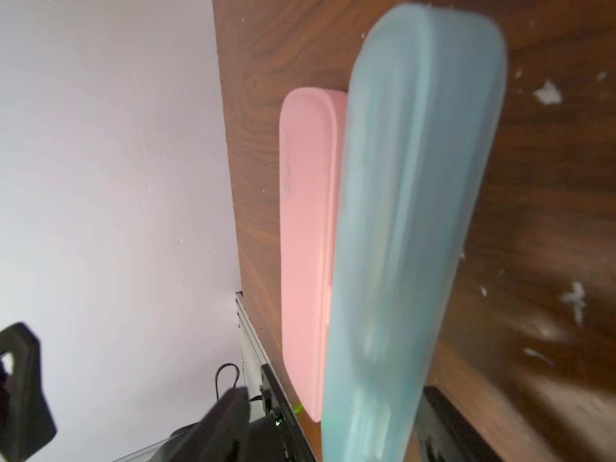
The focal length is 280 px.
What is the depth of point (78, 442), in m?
0.544
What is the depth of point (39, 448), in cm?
16.4
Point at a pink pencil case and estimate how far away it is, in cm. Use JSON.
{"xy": [313, 110], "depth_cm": 14.5}
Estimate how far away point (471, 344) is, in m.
0.102
